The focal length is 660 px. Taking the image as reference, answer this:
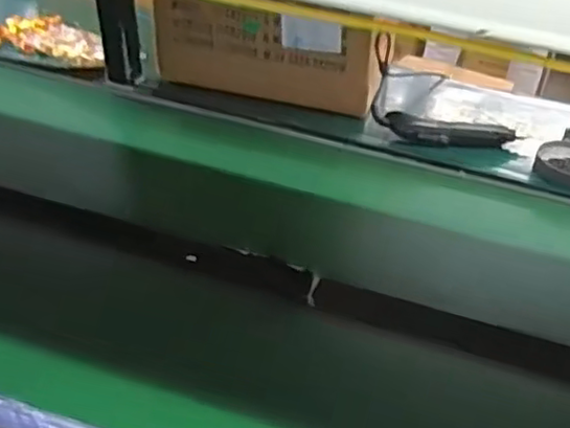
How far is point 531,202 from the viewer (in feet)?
3.091

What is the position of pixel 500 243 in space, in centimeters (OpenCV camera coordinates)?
(31.5, 4.3, 93.6)

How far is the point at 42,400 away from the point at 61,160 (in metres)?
0.341

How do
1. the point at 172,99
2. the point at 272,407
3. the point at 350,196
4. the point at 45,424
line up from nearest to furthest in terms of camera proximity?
the point at 45,424
the point at 272,407
the point at 350,196
the point at 172,99

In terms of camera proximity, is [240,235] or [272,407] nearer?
[272,407]

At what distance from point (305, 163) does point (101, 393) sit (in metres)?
0.460

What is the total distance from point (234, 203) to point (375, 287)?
25.7 centimetres

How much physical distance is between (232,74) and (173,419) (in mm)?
529

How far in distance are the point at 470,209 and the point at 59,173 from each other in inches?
23.29

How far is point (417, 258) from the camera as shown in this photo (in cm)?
97.4

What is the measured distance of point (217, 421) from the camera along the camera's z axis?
33.62 inches

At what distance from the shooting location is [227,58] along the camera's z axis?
1054 millimetres

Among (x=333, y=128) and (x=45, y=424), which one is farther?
(x=333, y=128)

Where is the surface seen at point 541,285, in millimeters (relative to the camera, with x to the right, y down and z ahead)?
(371, 102, 916)

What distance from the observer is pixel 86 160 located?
3.251ft

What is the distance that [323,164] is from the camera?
1.046 metres

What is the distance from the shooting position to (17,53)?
1.200 m

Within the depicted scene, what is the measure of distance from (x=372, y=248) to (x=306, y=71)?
0.943ft

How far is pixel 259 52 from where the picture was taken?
104.1cm

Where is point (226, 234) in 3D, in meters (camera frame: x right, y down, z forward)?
(-0.090, 0.036, 1.062)

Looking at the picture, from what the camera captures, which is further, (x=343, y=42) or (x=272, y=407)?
(x=343, y=42)

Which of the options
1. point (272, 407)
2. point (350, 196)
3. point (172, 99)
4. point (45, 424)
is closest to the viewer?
point (45, 424)

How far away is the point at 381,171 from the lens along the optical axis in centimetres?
99.3
